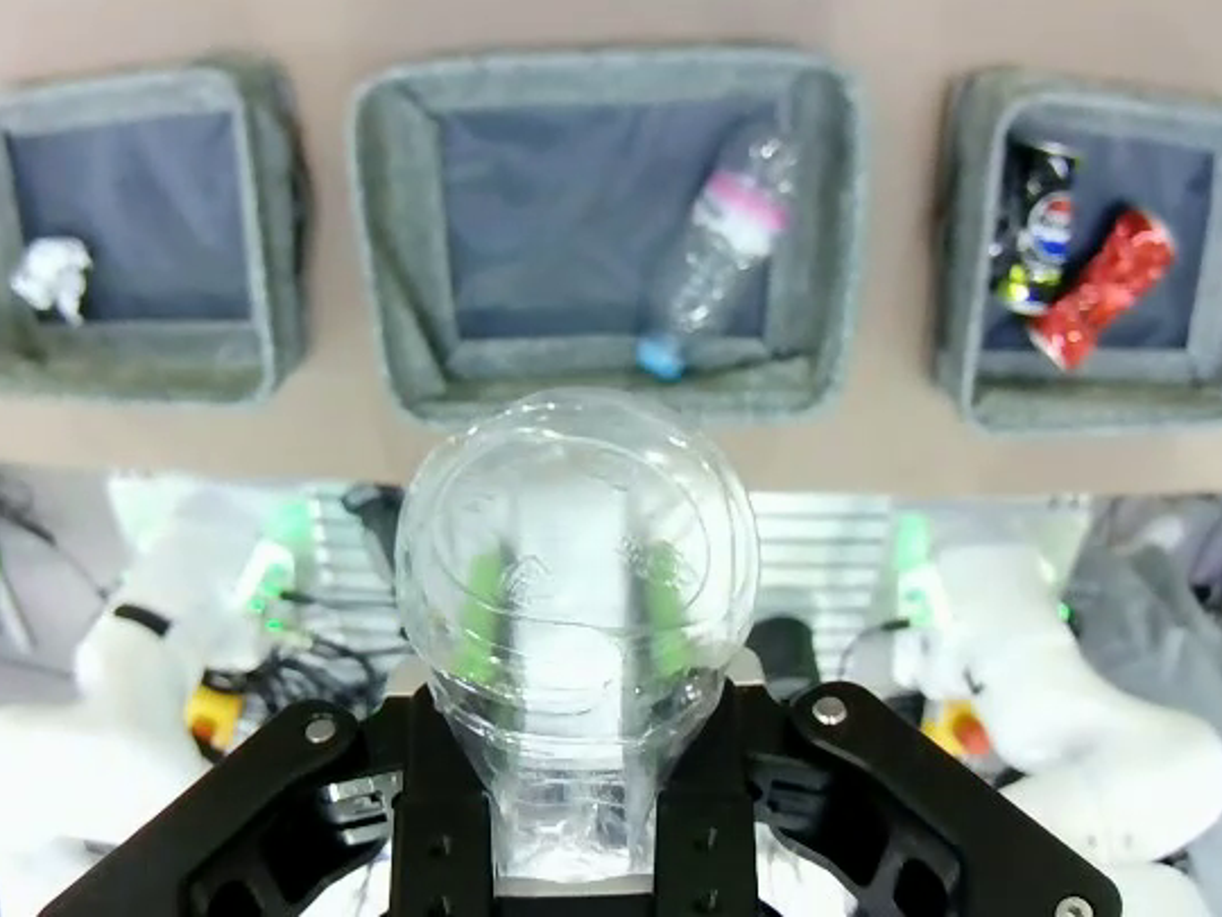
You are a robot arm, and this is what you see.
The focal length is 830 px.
Looking through the camera, the bottle at pixel <745, 202> is about 0.46 metres away.
Looking through the camera, the crushed red can is about 0.45 metres away.
The bottle at pixel <745, 202> is approximately 0.05 metres in width.
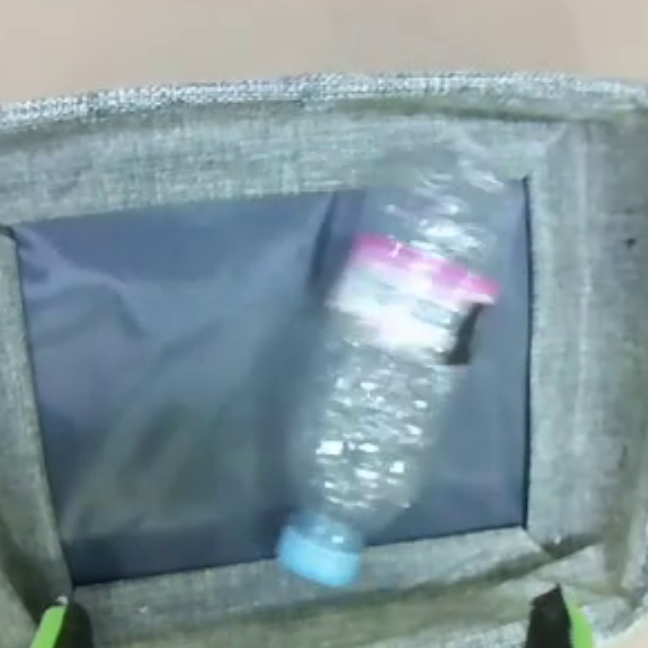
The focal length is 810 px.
Looking through the camera, the blue cap is about 0.34 metres away.
Looking through the camera, the bottle is about 0.30 metres away.
The blue cap is approximately 0.04 metres in width.
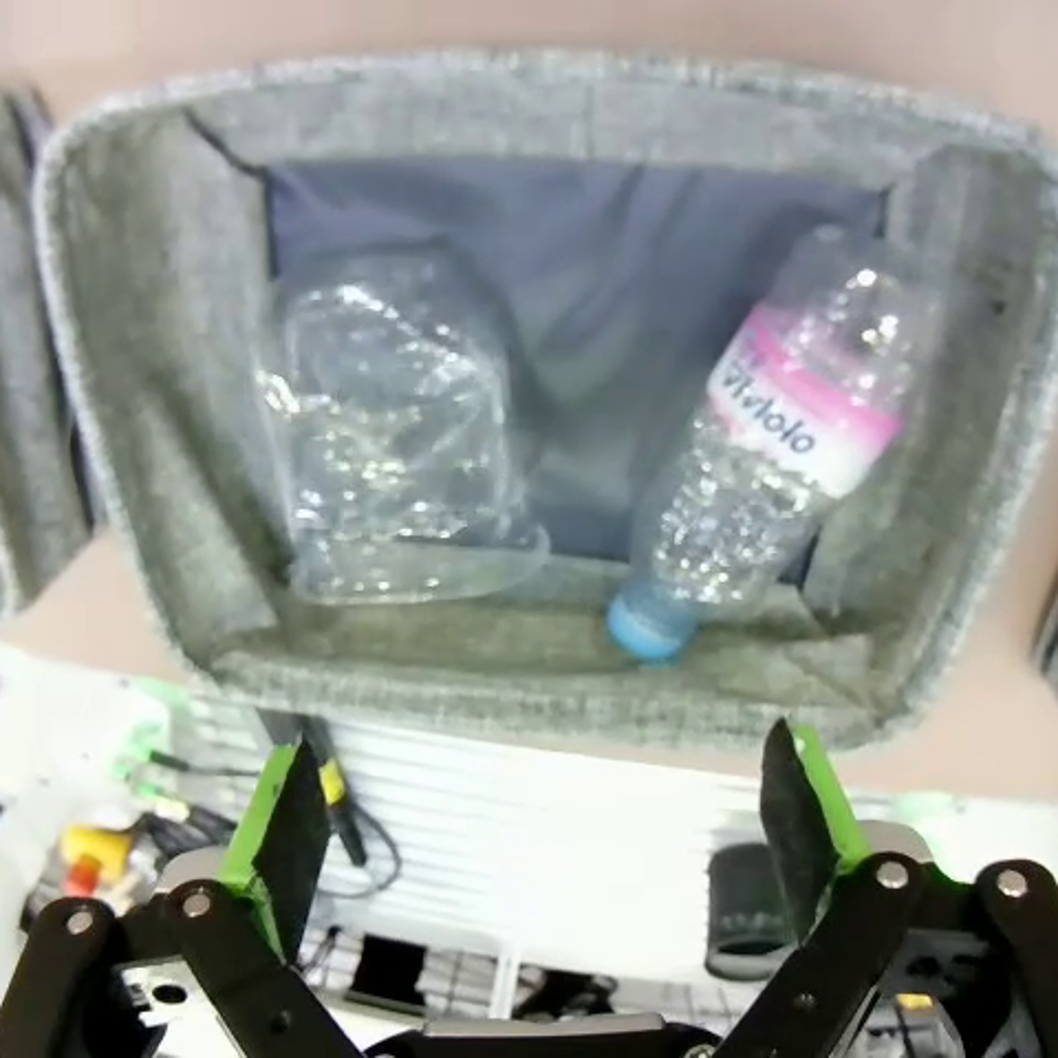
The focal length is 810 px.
Looking through the camera, the bottle at pixel <799, 413> is about 0.22 metres away.
